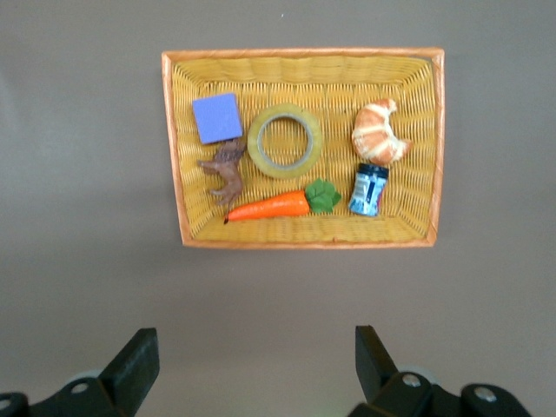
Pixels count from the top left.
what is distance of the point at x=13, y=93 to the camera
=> 53.4cm
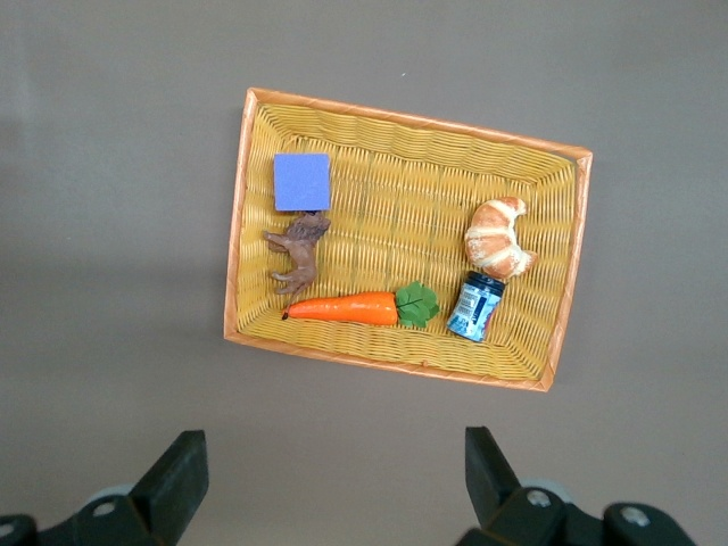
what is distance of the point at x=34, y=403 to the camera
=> 56.3cm
